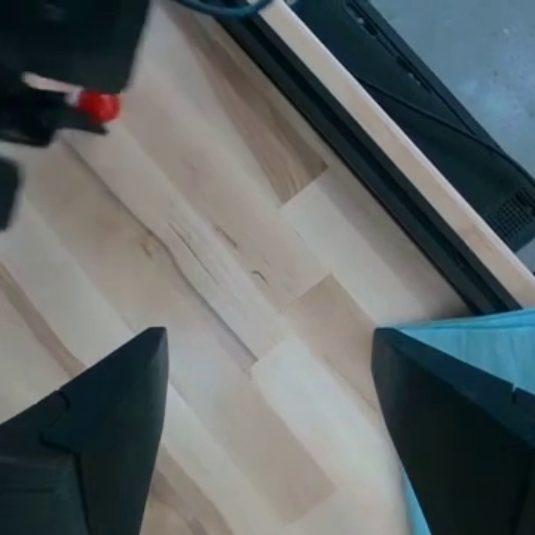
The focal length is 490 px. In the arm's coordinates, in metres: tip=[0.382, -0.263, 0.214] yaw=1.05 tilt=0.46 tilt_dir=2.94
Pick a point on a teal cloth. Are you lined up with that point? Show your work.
Teal cloth: pixel (531, 347)
Spot straight below the gripper: (301, 316)
Error right in the picture ≈ 0.134 m
Error up in the picture ≈ -0.017 m
Picture right, in the arm's axes = (cos(yaw), sin(yaw)) = (cos(1.05), sin(1.05)) = (0.498, 0.867)
Picture up, in the arm's axes = (-sin(yaw), cos(yaw)) = (-0.867, 0.498)
Move = error right × picture right + error up × picture up = 0.134 × (0.498, 0.867) + (-0.017) × (-0.867, 0.498) = (0.081, 0.108) m
New position = tip + move = (0.382, -0.263) + (0.081, 0.108) = (0.463, -0.155) m
Length of the move = √(0.081² + 0.108²) = 0.135 m
Lined up (within 0.02 m)? 0.135 ≥ 0.02, so no
